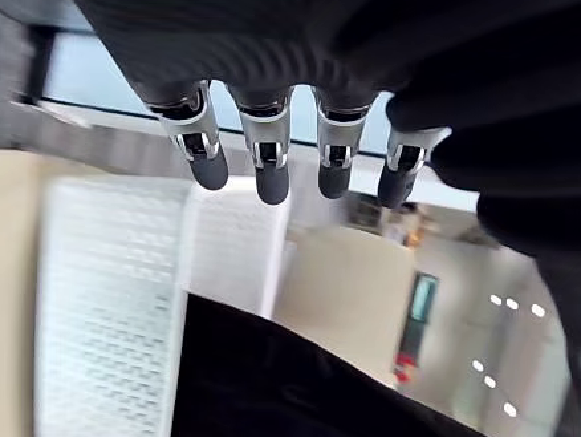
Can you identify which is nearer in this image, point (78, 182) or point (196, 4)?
point (196, 4)

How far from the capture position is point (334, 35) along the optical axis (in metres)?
0.07

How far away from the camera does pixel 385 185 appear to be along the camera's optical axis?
0.598ft

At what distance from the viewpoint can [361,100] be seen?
0.359 feet

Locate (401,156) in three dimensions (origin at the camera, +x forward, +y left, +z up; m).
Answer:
(0.158, -0.045, 0.025)

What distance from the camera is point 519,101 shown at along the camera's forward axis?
0.06m

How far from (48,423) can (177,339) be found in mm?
154

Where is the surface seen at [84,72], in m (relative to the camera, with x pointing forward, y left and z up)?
(0.769, 0.352, 0.250)

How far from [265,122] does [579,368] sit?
14.0 cm

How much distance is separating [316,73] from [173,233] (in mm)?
259

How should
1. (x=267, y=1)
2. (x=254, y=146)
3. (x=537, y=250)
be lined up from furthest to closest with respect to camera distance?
(x=254, y=146) → (x=537, y=250) → (x=267, y=1)

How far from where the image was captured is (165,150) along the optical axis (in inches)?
46.64

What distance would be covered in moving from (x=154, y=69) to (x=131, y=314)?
0.28 metres

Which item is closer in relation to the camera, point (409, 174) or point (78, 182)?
point (409, 174)

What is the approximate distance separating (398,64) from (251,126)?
0.08 meters

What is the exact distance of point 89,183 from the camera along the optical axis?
0.35 meters

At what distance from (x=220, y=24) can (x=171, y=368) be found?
31.3 cm

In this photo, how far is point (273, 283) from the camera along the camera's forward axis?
1.866 feet

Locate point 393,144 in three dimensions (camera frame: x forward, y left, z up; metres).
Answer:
(0.157, -0.041, 0.030)

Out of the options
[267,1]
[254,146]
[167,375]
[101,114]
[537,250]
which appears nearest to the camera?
[267,1]

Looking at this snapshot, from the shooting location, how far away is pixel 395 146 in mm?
156

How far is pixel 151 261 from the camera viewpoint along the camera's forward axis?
32.9 cm
